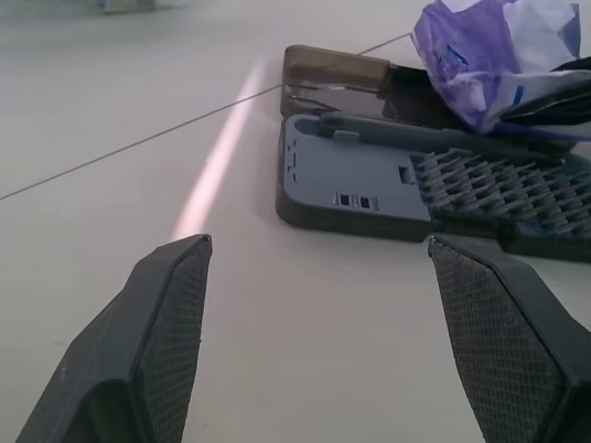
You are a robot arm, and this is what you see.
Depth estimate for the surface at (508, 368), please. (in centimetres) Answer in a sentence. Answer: The camera sees the surface at (508, 368) at a depth of 7.1 cm.
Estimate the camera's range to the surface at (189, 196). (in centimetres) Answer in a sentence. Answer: The camera sees the surface at (189, 196) at a depth of 23.2 cm.
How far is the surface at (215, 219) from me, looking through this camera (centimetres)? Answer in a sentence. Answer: The depth at the surface at (215, 219) is 22.4 cm.
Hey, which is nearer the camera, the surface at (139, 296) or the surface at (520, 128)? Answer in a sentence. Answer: In the comparison between the surface at (139, 296) and the surface at (520, 128), the closer to the camera is the surface at (139, 296).
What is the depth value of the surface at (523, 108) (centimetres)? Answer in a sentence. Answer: From the viewpoint of this photo, the surface at (523, 108) is 25.2 cm away.
